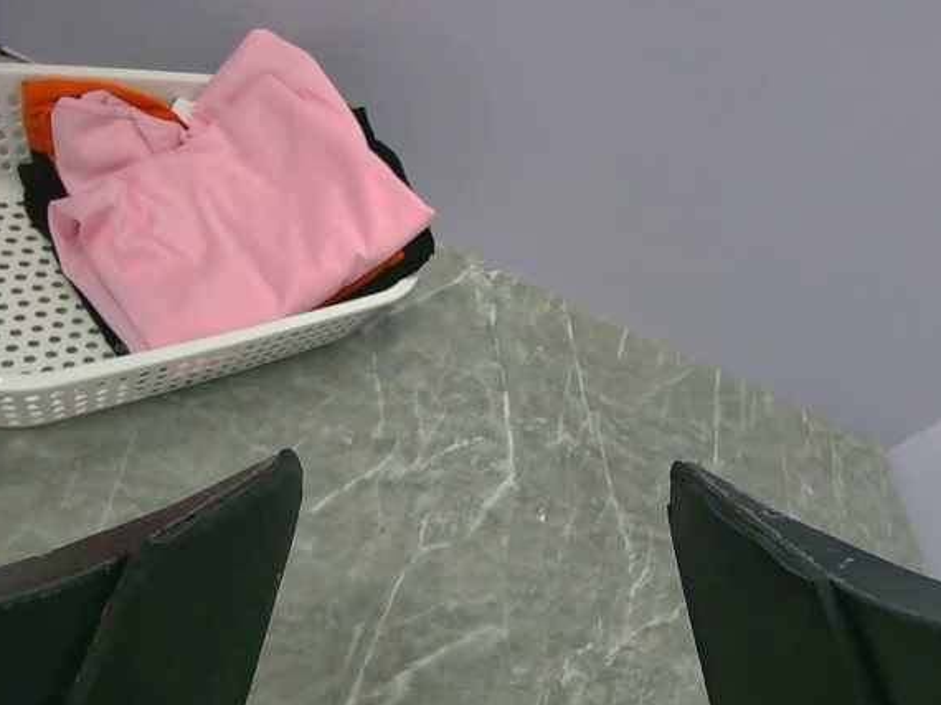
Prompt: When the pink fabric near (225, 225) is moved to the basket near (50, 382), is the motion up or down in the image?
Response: Down.

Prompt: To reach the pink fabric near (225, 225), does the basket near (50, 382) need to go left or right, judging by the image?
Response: Right.

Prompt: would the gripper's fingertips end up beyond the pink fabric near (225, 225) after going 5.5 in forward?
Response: No.

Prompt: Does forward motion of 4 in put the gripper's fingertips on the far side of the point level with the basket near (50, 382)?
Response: No.

